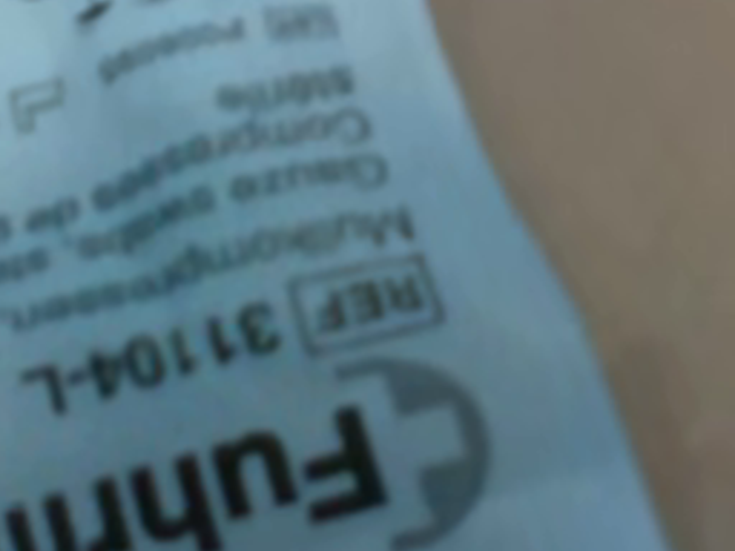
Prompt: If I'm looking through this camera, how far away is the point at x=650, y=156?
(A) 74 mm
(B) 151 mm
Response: (B) 151 mm

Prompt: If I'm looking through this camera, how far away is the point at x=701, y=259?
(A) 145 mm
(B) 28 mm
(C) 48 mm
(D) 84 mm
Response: (A) 145 mm

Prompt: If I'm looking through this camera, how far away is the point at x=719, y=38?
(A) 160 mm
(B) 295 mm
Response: (A) 160 mm

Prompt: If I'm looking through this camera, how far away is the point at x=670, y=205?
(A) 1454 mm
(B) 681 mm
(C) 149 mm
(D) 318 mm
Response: (C) 149 mm

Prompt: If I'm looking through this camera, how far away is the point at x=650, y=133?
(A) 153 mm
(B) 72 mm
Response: (A) 153 mm

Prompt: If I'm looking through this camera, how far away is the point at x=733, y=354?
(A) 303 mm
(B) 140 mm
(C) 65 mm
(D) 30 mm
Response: (B) 140 mm

